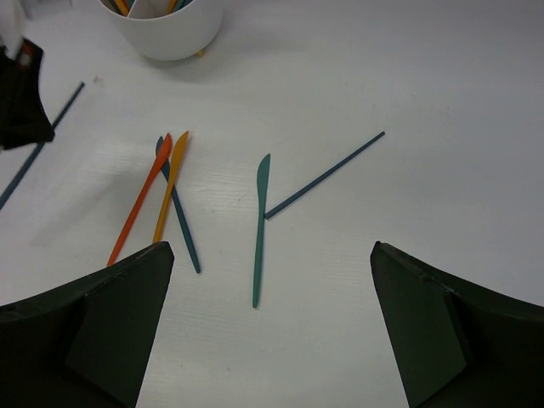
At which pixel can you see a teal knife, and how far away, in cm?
(259,229), 40.4 cm

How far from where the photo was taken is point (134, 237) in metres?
0.414

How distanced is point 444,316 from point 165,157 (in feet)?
1.319

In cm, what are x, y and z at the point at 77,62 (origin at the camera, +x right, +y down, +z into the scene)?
(-27.8, -20.4, 48.1)

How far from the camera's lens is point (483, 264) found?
38.1cm

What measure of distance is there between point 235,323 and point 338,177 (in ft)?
0.702

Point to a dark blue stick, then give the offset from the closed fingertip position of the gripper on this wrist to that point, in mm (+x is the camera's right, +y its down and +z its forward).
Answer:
(324, 175), offset (69, -55, 268)

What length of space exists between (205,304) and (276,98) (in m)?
0.278

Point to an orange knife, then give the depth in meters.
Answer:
[140,200], 0.423 meters

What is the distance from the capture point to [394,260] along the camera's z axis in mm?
119

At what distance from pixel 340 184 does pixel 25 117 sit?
1.112 ft

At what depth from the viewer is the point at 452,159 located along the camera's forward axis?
16.26 inches

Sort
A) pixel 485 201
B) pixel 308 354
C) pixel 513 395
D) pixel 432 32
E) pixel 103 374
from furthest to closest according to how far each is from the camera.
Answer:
pixel 432 32
pixel 485 201
pixel 308 354
pixel 103 374
pixel 513 395

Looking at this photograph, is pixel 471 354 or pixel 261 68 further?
pixel 261 68

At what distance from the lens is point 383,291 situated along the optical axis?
13.2 centimetres

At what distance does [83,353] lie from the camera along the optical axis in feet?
0.269

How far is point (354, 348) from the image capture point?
369 millimetres

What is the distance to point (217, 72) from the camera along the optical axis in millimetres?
463

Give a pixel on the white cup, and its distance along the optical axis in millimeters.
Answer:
[166,34], 402 millimeters

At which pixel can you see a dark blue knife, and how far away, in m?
(188, 238), 0.406 m

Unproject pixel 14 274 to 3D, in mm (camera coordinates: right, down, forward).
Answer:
(-316, 90, 412)

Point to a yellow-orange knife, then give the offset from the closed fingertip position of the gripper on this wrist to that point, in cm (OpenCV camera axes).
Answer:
(170, 187), offset (-12.4, -4.0, 27.2)

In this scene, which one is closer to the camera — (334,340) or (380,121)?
(334,340)
